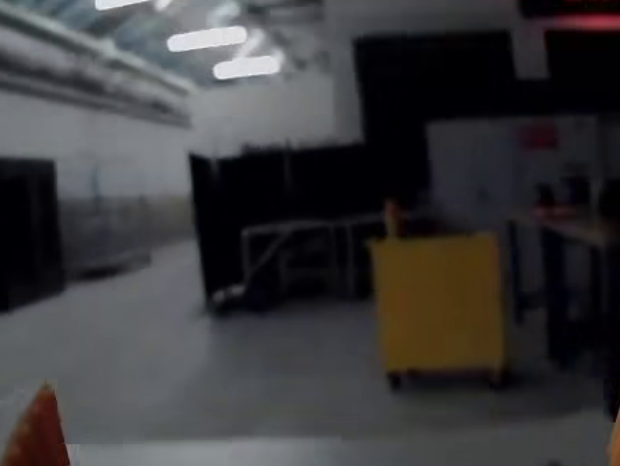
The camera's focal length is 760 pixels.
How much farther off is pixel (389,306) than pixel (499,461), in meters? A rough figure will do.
2.7 m

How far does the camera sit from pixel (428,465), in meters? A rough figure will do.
1.0 m

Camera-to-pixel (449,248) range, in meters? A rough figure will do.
3.6 m

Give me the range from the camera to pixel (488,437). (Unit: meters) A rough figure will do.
1.1 m

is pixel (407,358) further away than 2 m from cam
Yes

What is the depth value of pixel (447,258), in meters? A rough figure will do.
3.6 m

